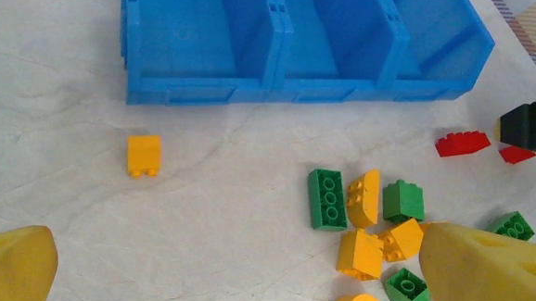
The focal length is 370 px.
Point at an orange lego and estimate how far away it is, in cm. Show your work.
Pixel: (363, 189)
Endpoints: (347, 198), (378, 199)
Size in pixels = √((378 − 347)² + (199 − 198)²) = 31 px
Physical size ≈ 3.4 cm
Distance from the camera = focal length × physical size / size in pixels = 370 × 3.4 / 31 = 40.6 cm
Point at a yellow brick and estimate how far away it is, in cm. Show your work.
Pixel: (360, 253)
Endpoints: (357, 278), (364, 231)
Size in pixels = √((364 − 357)² + (278 − 231)²) = 48 px
Physical size ≈ 4.7 cm
Distance from the camera = focal length × physical size / size in pixels = 370 × 4.7 / 48 = 36.2 cm
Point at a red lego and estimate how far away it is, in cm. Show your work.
Pixel: (465, 143)
Endpoints: (436, 146), (489, 140)
Size in pixels = √((489 − 436)² + (146 − 140)²) = 53 px
Physical size ≈ 7.0 cm
Distance from the camera = focal length × physical size / size in pixels = 370 × 7.0 / 53 = 48.9 cm
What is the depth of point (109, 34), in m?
0.440
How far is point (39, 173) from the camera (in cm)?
34.3
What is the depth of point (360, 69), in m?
0.468
